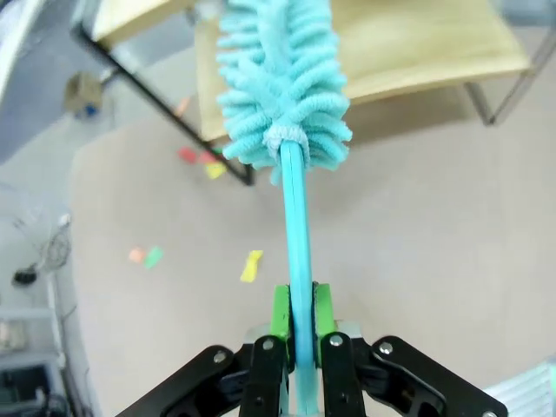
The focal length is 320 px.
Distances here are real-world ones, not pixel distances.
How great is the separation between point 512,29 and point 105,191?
2.892 feet

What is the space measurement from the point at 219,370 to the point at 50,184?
2379 millimetres

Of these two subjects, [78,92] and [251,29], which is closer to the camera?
[251,29]

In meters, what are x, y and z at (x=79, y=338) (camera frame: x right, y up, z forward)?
(-1.205, -0.743, 1.507)

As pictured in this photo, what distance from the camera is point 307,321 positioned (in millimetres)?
125

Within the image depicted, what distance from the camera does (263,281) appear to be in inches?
17.76

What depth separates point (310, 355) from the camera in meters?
0.12

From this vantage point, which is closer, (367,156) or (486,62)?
(486,62)

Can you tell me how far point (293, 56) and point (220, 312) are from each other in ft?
1.32

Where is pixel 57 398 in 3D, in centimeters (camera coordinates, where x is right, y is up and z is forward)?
(-128.3, -105.8, 124.7)

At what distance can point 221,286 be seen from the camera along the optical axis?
0.46 m

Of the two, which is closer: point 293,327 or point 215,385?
point 215,385

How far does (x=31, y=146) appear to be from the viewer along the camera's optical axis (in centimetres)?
199.0

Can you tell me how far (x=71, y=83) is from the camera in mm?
1727

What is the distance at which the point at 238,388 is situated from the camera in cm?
9.7

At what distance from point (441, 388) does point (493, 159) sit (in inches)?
17.93

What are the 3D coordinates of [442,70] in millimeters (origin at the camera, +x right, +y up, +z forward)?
(173, 153, 284)

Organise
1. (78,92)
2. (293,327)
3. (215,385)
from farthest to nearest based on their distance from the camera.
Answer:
1. (78,92)
2. (293,327)
3. (215,385)

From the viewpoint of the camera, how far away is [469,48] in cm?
28.1

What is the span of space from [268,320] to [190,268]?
14.6 centimetres

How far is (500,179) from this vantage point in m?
0.40

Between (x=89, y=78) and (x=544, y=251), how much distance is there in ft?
7.97

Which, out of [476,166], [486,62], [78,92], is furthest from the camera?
[78,92]
